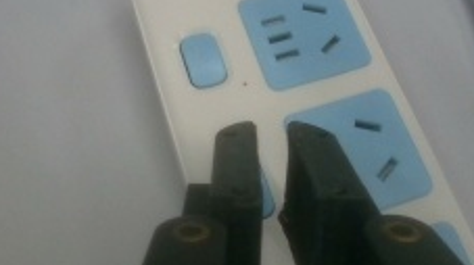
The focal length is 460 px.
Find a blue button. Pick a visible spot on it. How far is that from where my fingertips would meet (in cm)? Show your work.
Where the fingertips would meet: pixel (267, 155), depth ≈ 11.2 cm
Blue button: pixel (199, 49), depth ≈ 14.0 cm
Ahead = object depth − fingertip depth = 14.0 − 11.2 = 2.8 cm
Right of the fingertips ≈ -1.9 cm
Down from the fingertips ≈ -3.1 cm
Straight-line distance = √(ahead² + right² + down²) = √(2.8² + (-1.9)² + (-3.1)²) = 4.6 cm
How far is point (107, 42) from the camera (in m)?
0.172
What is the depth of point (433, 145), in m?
0.163
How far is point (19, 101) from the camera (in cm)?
16.3
